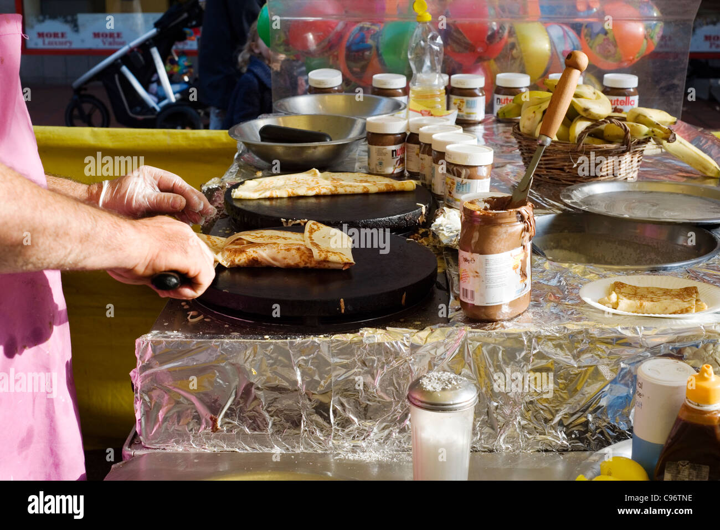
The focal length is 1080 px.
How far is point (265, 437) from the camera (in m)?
1.646
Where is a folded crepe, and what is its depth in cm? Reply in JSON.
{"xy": [318, 184], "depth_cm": 216.5}
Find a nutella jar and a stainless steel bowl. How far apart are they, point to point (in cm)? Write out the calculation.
Nutella jar: pixel (495, 257), depth ≈ 160.8 cm
Stainless steel bowl: pixel (302, 151), depth ≈ 233.0 cm
Offset in the image plane ≈ 39.9 cm
Depth offset = 233.0 - 160.8 = 72.2 cm
Distance = √(offset in the image plane² + depth offset²) = √(39.9² + 72.2²) = 82.5 cm
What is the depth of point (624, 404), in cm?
163.4
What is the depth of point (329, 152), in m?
2.339
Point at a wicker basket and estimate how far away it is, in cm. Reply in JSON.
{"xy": [585, 157], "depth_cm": 223.9}
